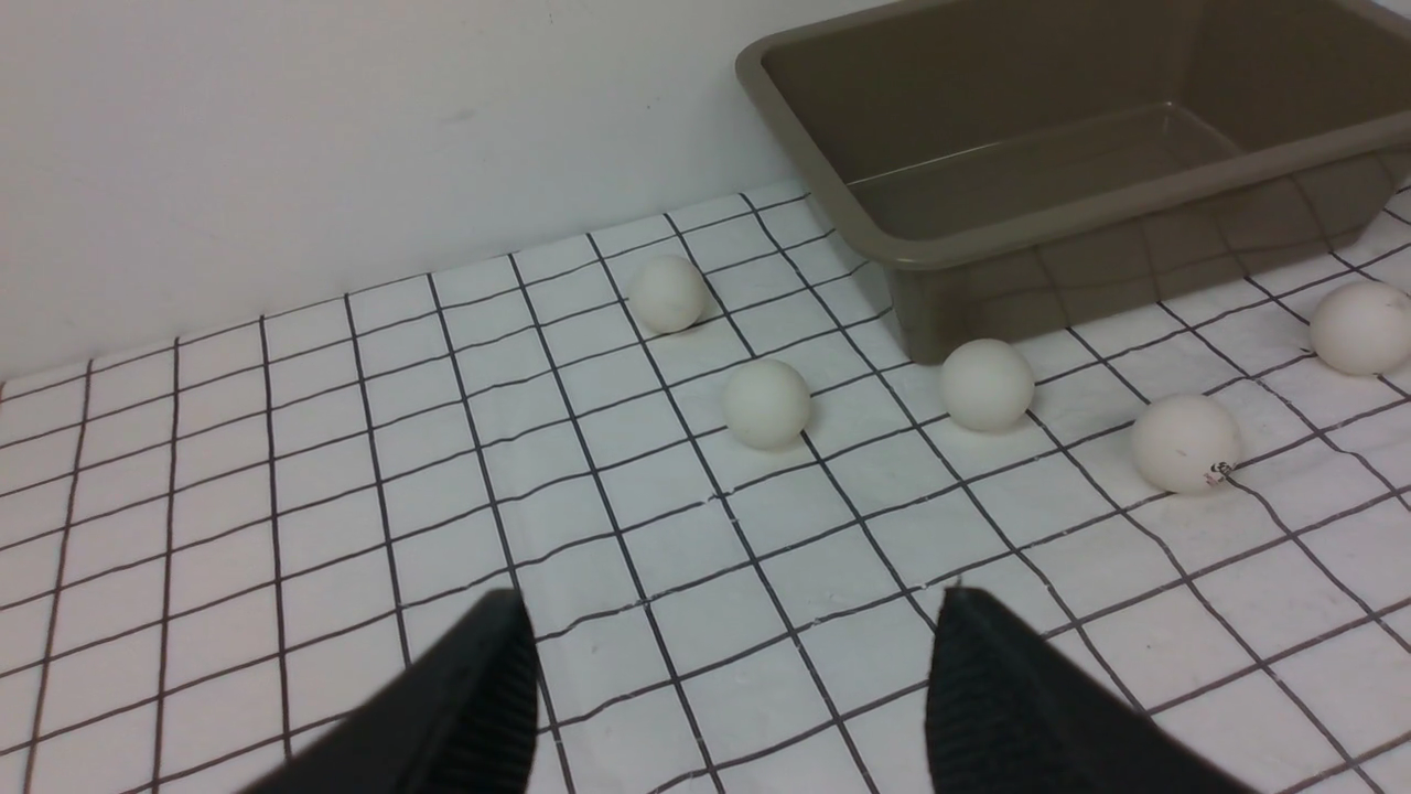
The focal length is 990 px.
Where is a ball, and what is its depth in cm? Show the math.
Position in the image: (987, 373)
Edge pixels: (939, 385), (1034, 385)
Apparent size = 1034 − 939 = 95 px
Physical size ≈ 4.0 cm
Depth = focal length × physical size ÷ apparent size = 990 × 4.0 ÷ 95 = 41.7 cm
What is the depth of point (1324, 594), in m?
0.375
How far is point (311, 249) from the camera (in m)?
0.553
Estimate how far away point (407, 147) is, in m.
0.531
